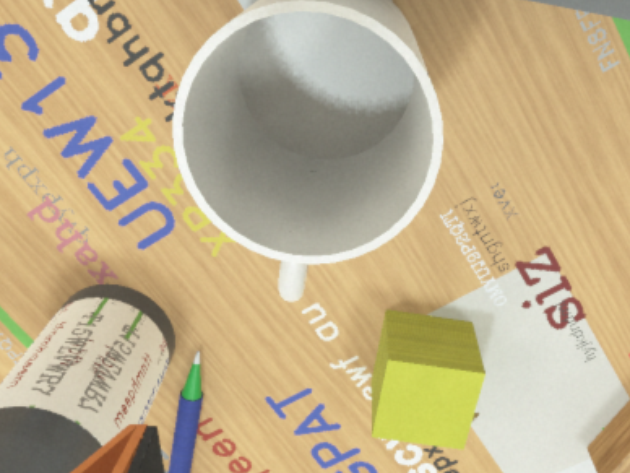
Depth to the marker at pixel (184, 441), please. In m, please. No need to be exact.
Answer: 0.40
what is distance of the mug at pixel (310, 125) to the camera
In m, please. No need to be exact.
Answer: 0.33
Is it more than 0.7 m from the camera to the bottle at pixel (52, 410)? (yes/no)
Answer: no
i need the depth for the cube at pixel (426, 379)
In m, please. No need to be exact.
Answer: 0.33
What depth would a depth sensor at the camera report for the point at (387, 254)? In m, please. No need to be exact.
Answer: 0.36
